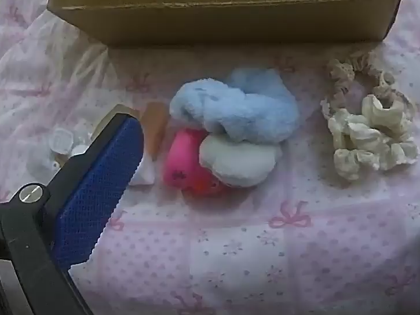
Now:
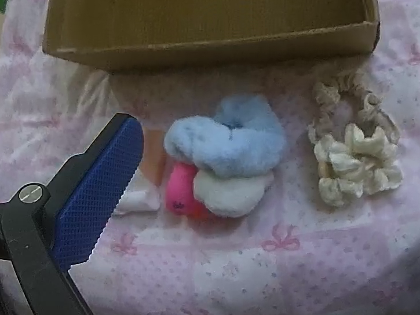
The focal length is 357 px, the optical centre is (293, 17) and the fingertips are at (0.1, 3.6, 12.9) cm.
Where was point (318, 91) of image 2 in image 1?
[332, 67]
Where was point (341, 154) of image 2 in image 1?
[359, 124]
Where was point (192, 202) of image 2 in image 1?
[196, 170]
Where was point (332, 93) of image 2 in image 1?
[347, 69]
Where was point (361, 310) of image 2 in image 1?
[371, 300]
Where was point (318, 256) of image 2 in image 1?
[331, 234]
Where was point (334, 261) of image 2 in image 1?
[348, 240]
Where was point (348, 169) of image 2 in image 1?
[367, 139]
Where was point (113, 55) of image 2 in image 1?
[121, 17]
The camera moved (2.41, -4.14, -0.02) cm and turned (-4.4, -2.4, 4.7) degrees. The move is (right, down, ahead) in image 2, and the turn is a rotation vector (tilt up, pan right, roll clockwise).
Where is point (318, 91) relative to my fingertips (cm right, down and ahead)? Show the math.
In image 1: (332, 67)
Lens distortion: small
Corrected for the turn = (332, 67) rotated by (4.4, 2.4, -4.7) degrees = (350, 36)
Disparity in y = 36 − 91 = -55 px
Pixels from centre = 36 − 17 = 19 px
Depth = (focal length × move down − pixels from centre × move ahead) ÷ disparity = (357 × (-4.14) − 19 × (-0.02)) ÷ (-55) = (-1477.98 − (-0.38)) ÷ (-55) = -1477.6 ÷ (-55) = 26.9 cm
Right of the camera = (x − centre x) × depth ÷ focal length = (318 − 293) × 26.9 ÷ 357 = 1.9 cm
Down from the camera = (y − centre y) × depth ÷ focal length = (91 − 17) × 26.9 ÷ 357 = 5.6 cm
From the fingertips = (right, down, depth) − fingertips = (1.9, 5.6, 26.9) − (0.1, 3.6, 12.9) = (1.8, 2.0, 14.0) cm
Between the fingers? no
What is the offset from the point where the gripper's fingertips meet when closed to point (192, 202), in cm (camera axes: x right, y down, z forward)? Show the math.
In image 1: (196, 170)
Lens distortion: too large to triangulate
Depth ≈ 21.7 cm
Right of the camera ≈ -7.0 cm
Down from the camera ≈ 12.9 cm
From the fingertips = (right, down, depth) − fingertips = (-7.0, 12.9, 21.7) − (0.1, 3.6, 12.9) = (-7.1, 9.3, 8.8) cm
Between the fingers? no
